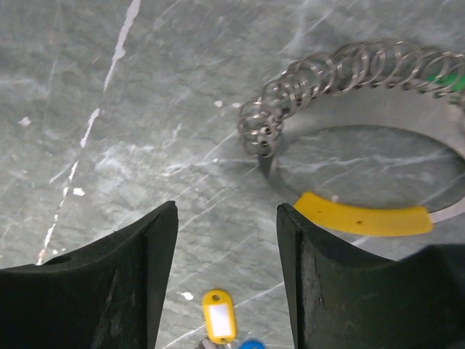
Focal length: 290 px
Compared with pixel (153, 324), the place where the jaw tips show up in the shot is higher.
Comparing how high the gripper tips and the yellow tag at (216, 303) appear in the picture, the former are higher.
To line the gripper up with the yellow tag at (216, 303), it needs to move 1.3 cm to the left.
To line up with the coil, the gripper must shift right.
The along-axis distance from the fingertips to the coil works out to 6.3 cm.
